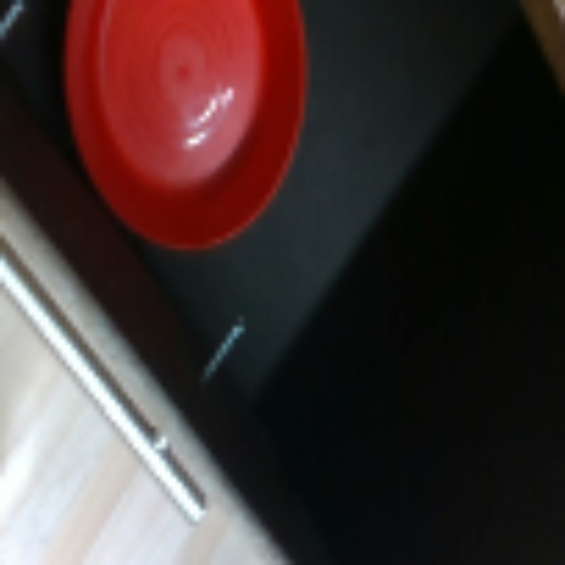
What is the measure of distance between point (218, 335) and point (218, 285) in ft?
0.071

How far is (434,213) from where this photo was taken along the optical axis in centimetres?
41.4

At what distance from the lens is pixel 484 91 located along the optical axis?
0.409 metres

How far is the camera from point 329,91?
390 millimetres

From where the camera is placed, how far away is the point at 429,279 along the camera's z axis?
0.416 metres

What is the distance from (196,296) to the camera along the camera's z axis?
15.28 inches

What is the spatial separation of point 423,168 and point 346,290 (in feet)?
0.233

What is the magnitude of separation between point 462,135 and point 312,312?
0.119m

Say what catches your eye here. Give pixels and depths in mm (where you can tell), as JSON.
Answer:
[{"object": "open top drawer", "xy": [418, 296], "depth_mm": 416}, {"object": "long silver handle", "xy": [58, 335]}, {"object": "orange-red bowl", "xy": [185, 80], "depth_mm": 364}]

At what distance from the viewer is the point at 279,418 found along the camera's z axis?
410 mm

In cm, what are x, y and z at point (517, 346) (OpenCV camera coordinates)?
(11.8, 2.4, 34.7)

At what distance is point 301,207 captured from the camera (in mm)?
398

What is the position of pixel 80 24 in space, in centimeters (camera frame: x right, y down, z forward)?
(-9.9, -9.5, 33.8)

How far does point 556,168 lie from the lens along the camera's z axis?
390 mm

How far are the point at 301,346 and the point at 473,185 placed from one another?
127 mm
